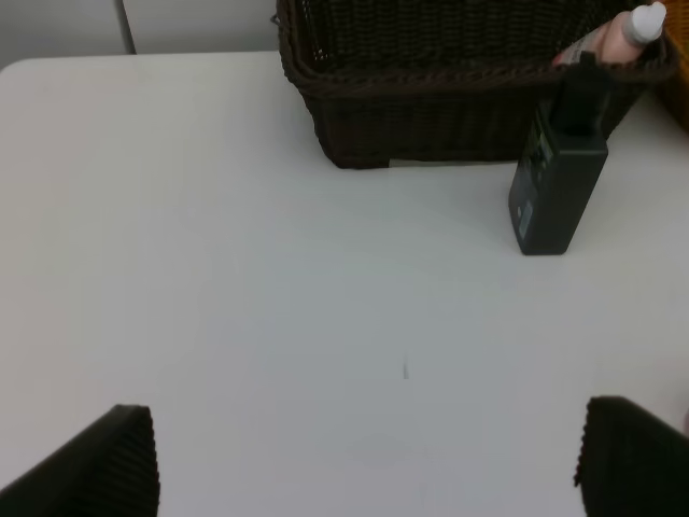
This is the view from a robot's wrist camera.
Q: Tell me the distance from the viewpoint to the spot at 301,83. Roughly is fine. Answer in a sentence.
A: In this image, the depth of the spot at 301,83 is roughly 46 cm.
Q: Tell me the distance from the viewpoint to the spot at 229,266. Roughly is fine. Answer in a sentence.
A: In this image, the depth of the spot at 229,266 is roughly 47 cm.
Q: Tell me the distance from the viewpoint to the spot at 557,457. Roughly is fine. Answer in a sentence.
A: In this image, the depth of the spot at 557,457 is roughly 38 cm.
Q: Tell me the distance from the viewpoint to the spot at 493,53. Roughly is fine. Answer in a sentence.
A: In this image, the depth of the spot at 493,53 is roughly 63 cm.
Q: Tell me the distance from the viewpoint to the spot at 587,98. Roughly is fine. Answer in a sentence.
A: In this image, the depth of the spot at 587,98 is roughly 39 cm.
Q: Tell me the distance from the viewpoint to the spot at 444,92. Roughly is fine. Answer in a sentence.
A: In this image, the depth of the spot at 444,92 is roughly 46 cm.
